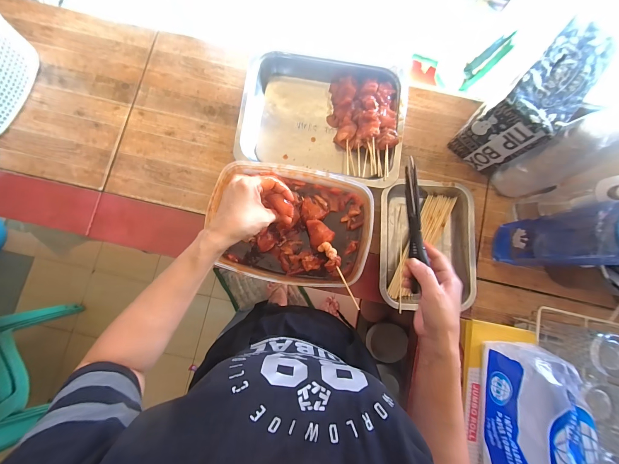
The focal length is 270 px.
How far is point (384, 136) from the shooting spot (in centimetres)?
54.8

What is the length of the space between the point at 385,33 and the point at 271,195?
111.5 cm

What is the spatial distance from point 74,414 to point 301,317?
283mm

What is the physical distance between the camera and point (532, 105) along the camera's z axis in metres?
0.438

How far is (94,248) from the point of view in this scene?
132.9 cm

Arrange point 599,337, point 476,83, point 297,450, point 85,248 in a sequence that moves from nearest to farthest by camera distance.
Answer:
point 297,450
point 599,337
point 476,83
point 85,248

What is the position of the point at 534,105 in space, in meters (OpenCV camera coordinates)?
(0.359, -0.201, 0.437)

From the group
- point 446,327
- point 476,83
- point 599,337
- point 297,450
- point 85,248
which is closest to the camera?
point 297,450

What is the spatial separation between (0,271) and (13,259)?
0.254 ft

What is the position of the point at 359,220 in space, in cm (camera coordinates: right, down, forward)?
(9.5, -2.2, 51.9)

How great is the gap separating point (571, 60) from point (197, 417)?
71.3 centimetres

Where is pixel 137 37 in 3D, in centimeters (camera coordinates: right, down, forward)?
(-38.7, -43.8, 61.6)

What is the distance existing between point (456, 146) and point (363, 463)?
1.925 ft

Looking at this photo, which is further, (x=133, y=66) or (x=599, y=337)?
(x=133, y=66)

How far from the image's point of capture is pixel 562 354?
1.481ft

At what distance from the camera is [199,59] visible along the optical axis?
2.025ft

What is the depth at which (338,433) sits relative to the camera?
0.729 feet

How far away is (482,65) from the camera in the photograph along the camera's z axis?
38.20 inches

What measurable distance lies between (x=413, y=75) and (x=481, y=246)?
0.871 metres

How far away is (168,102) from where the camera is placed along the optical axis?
60.2cm

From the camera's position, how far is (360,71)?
0.600m

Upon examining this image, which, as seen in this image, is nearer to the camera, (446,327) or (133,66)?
(446,327)
